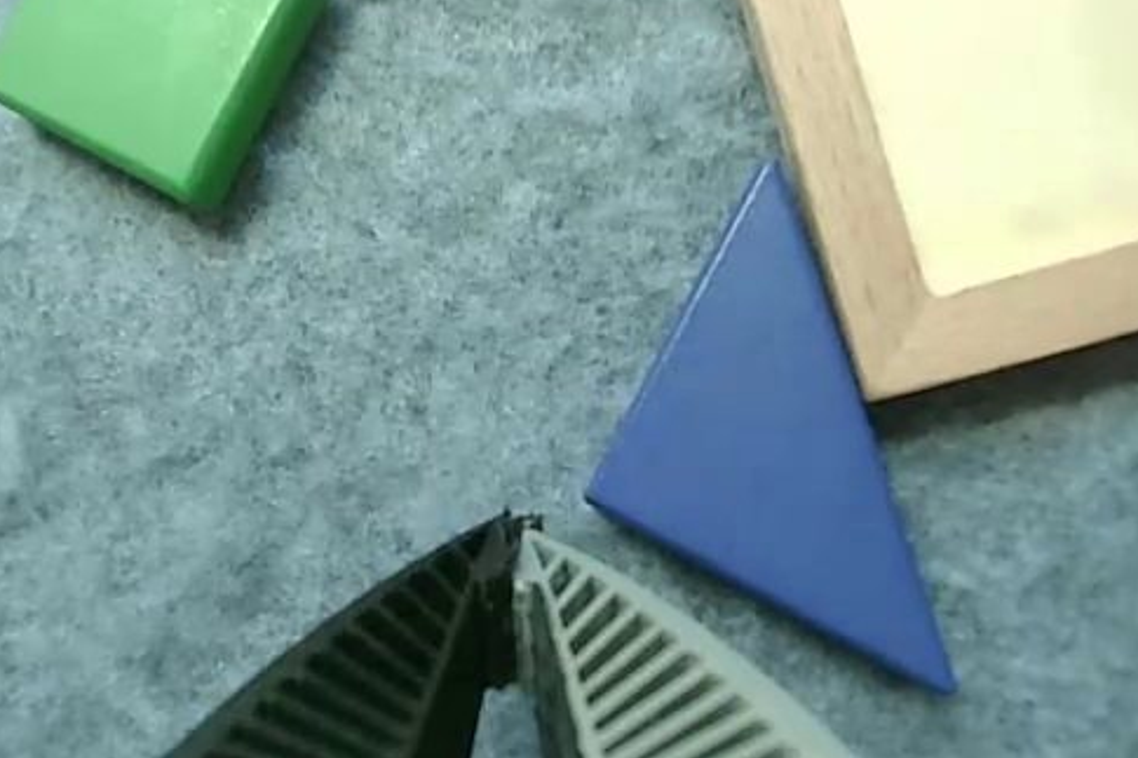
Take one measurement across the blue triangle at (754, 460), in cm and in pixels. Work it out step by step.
Real size ≈ 3.3 cm
Endpoints: (601, 510), (869, 423)
Size in the image = √((869 − 601)² + (510 − 423)²) = 282 px
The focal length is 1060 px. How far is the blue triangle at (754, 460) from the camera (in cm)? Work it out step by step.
Depth = focal length × real size ÷ size in the image = 1060 × 3.3 ÷ 282 = 12.4 cm
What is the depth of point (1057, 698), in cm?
12.4
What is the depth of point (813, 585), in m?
0.122
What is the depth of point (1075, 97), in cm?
12.7
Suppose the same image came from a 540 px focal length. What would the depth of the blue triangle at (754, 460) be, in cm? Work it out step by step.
Depth = focal length × real size ÷ size in the image = 540 × 3.3 ÷ 282 = 6.3 cm
